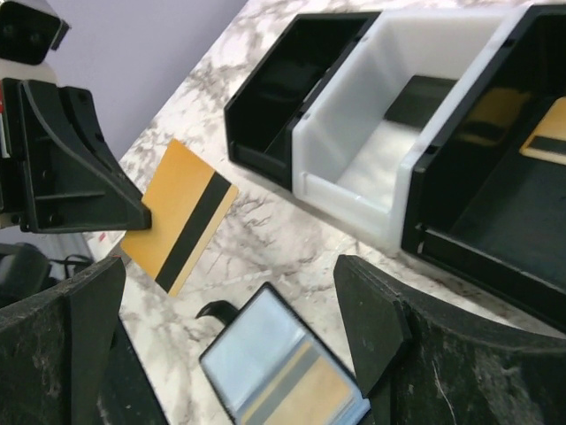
Gripper needs to go left or right to reach the gold credit card located at (188, 197)? -> left
Give the along-axis distance from the fingertip plane to the gold credit card located at (188, 197). Round it. Don't use digits. -> seven centimetres
